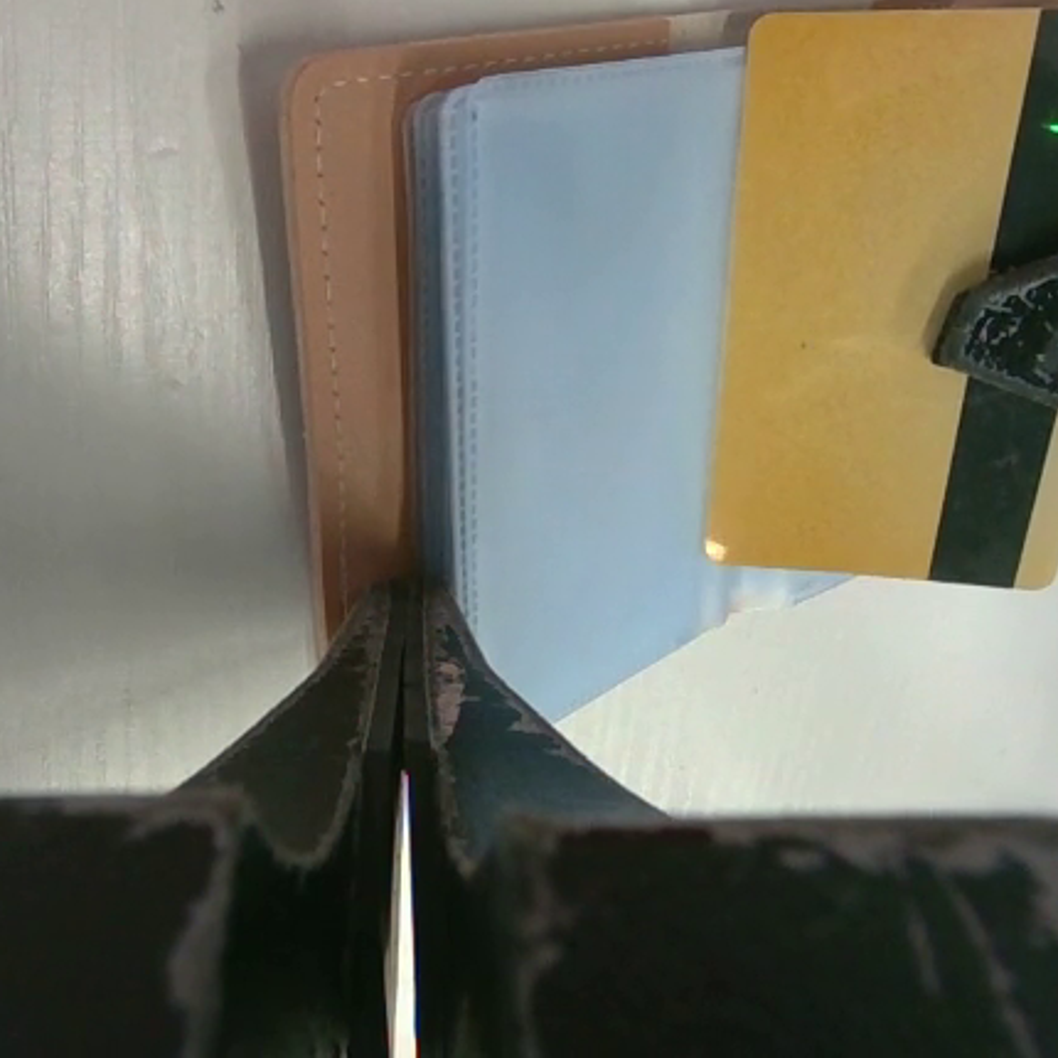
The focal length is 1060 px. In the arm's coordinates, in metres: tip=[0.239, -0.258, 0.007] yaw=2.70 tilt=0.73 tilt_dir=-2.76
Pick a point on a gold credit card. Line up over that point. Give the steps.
Gold credit card: pixel (963, 134)
Where the gripper would land: (392, 593)
Offset right in the picture ≈ 0.070 m
Offset up in the picture ≈ 0.062 m
Picture right, in the arm's axes = (cos(yaw), sin(yaw)) = (cos(2.70), sin(2.70)) = (-0.904, 0.427)
Picture up, in the arm's axes = (-sin(yaw), cos(yaw)) = (-0.427, -0.904)
Move = offset right × picture right + offset up × picture up = 0.070 × (-0.904, 0.427) + 0.062 × (-0.427, -0.904) = (-0.090, -0.026) m
Target = tip + move = (0.239, -0.258) + (-0.090, -0.026) = (0.149, -0.284) m
Distance to move = √((-0.090)² + (-0.026)²) = 0.094 m
Lined up before the move (within 0.02 m)? 0.094 ≥ 0.02, so no
